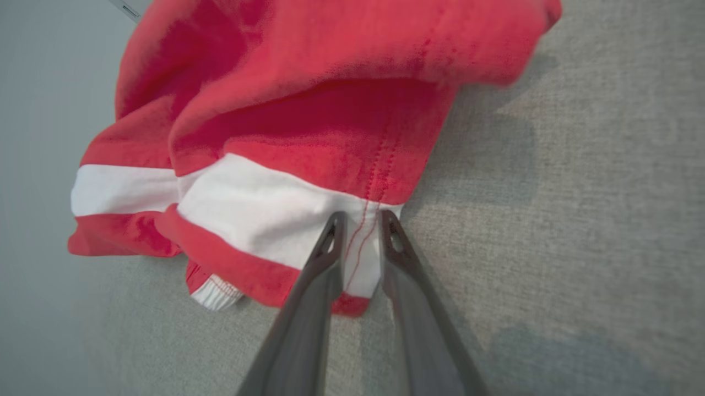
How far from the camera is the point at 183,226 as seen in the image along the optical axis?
0.127 metres

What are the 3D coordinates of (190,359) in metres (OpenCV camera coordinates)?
(-0.101, 0.103, 0.165)

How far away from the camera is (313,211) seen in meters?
0.105

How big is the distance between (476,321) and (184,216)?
0.438ft

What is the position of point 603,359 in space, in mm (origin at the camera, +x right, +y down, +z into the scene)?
(71, 47, 73)

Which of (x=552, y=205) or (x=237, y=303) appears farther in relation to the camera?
(x=237, y=303)

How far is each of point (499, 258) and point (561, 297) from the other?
0.068 feet

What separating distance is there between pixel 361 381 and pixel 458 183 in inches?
3.53

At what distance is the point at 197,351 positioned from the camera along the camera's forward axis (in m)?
0.164

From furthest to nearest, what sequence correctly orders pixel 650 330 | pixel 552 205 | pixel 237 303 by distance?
pixel 237 303 > pixel 552 205 > pixel 650 330

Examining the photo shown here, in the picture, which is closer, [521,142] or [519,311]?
[519,311]

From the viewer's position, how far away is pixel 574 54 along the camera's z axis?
4.43 inches

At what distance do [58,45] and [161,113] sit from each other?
29.67 inches

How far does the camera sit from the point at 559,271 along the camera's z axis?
8.6cm

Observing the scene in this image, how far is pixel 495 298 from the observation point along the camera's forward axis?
0.092 meters

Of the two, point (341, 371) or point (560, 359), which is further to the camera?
point (341, 371)

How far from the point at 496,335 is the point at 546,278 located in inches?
0.98

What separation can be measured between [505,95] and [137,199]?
0.207 m

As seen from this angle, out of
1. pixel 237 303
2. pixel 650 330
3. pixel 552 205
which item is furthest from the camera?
pixel 237 303

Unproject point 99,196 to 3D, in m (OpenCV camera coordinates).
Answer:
(-0.149, 0.000, 0.155)

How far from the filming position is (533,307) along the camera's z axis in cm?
8.6

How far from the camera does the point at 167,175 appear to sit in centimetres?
16.0

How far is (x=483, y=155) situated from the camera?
0.114 metres
